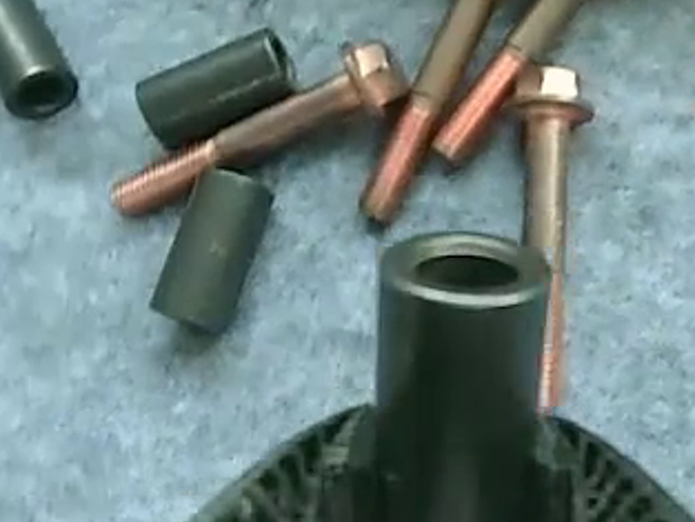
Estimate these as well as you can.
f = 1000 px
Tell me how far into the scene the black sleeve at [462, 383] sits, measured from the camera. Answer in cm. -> About 10.4 cm
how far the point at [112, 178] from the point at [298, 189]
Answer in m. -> About 0.048 m
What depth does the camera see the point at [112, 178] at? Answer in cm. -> About 25.8 cm
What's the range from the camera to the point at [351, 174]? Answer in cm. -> About 24.0 cm
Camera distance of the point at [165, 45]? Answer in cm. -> About 26.3 cm
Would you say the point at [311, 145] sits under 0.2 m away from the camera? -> No
